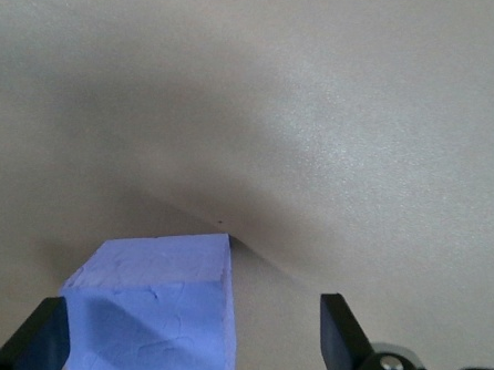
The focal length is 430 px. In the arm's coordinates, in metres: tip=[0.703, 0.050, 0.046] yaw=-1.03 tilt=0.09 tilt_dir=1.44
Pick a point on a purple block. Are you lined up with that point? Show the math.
Purple block: at (155, 331)
Where the gripper would land: (196, 300)
Error right in the picture ≈ -0.014 m
Error up in the picture ≈ -0.007 m
Picture right, in the arm's axes = (cos(yaw), sin(yaw)) = (cos(-1.03), sin(-1.03)) = (0.515, -0.857)
Picture up, in the arm's axes = (-sin(yaw), cos(yaw)) = (0.857, 0.515)
Move = error right × picture right + error up × picture up = -0.014 × (0.515, -0.857) + (-0.007) × (0.857, 0.515) = (-0.013, 0.008) m
New position = tip + move = (0.703, 0.050) + (-0.013, 0.008) = (0.690, 0.058) m
Distance to move = √((-0.013)² + 0.008²) = 0.015 m
Lined up (within 0.02 m)? 0.015 < 0.02, so yes
